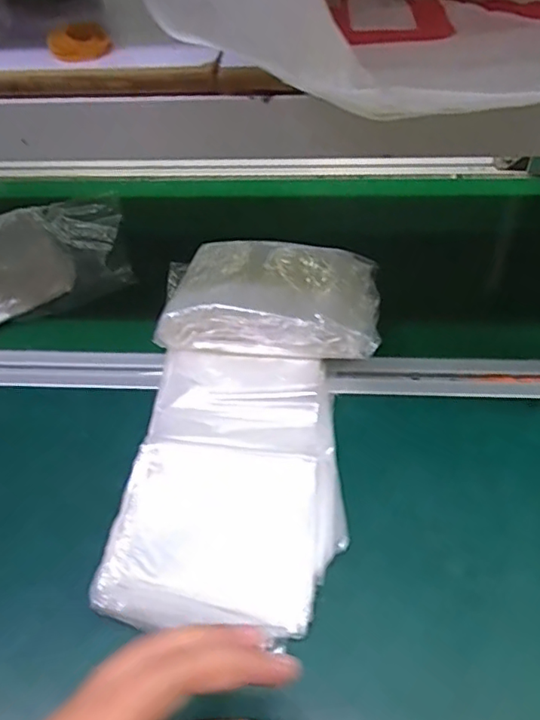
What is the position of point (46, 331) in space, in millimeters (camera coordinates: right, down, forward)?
(-210, -27, 545)

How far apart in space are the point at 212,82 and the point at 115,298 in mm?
262

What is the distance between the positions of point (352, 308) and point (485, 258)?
1.320 ft

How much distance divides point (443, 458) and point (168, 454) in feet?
0.633

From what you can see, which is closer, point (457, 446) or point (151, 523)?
point (151, 523)

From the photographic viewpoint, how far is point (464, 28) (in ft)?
1.145

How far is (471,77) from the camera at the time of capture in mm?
306

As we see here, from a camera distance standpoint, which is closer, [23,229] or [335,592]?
[335,592]

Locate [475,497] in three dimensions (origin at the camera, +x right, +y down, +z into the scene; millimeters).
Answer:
(139, 93, 392)

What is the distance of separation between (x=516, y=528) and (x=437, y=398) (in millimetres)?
115

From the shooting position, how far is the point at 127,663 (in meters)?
0.232

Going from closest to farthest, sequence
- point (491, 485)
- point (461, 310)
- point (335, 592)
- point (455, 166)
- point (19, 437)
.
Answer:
point (335, 592) < point (491, 485) < point (19, 437) < point (455, 166) < point (461, 310)

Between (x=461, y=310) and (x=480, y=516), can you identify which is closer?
(x=480, y=516)

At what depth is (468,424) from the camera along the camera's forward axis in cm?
43.4

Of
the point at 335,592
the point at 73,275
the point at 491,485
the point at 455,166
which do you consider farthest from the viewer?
the point at 455,166

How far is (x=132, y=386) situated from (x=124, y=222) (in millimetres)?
198

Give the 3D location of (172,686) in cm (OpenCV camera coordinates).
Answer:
(-3.7, 12.4, 22.1)

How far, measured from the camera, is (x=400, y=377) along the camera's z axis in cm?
47.2

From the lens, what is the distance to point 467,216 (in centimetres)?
74.4

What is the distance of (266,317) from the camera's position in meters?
0.451

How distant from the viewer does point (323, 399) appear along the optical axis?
44.3cm

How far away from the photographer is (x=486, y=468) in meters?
0.407

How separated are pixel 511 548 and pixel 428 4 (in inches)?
14.16
